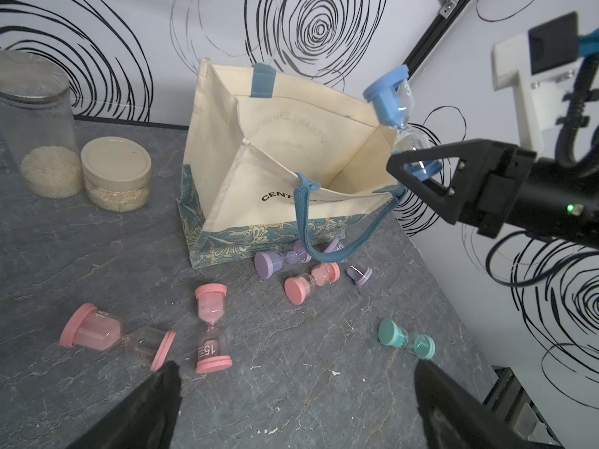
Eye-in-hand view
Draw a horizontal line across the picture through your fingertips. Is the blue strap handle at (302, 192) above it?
Yes.
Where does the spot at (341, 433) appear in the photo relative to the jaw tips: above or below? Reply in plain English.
In the photo, the spot at (341, 433) is below the jaw tips.
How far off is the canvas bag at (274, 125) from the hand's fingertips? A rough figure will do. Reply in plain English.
From the end effector fingertips to the canvas bag it is 373 mm.
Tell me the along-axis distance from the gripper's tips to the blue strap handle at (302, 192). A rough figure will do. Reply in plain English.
Projected onto the approach axis, the distance from the fingertips to the blue strap handle at (302, 192) comes to 194 mm.
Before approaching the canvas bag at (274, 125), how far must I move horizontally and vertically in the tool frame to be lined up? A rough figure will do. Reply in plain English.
The alignment correction needed for the canvas bag at (274, 125) in the gripper's own frame is 34 mm left and 41 mm up.
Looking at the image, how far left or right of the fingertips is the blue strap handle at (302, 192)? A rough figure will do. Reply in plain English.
The side-to-side move that centers the gripper on the blue strap handle at (302, 192) is 7 mm right.
